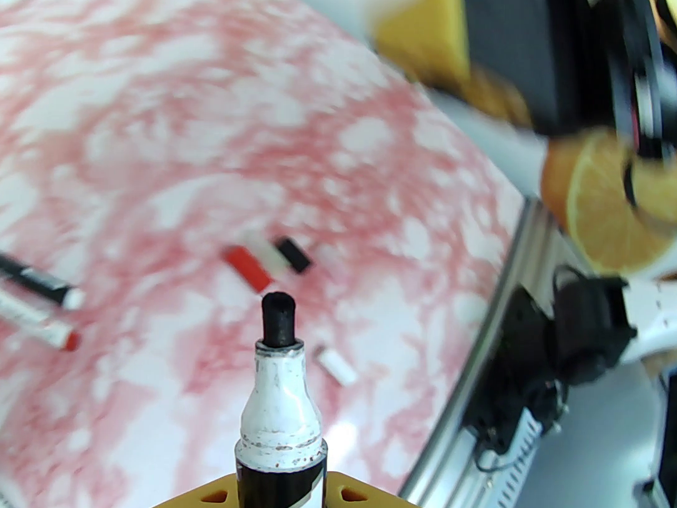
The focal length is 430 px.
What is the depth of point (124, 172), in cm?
31.6
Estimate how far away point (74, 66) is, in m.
0.339
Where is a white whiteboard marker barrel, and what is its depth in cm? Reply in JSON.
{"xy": [281, 450], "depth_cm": 5.9}
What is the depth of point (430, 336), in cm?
36.6
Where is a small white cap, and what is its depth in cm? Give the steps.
Location: (328, 358)
Opposite edges: (321, 350), (353, 383)
Size in pixels = √((353 - 321)² + (383 - 350)²) = 46 px
Actual size ≈ 3.5 cm
Depth = focal length · actual size / size in pixels = 430 · 3.5 / 46 = 32.7 cm
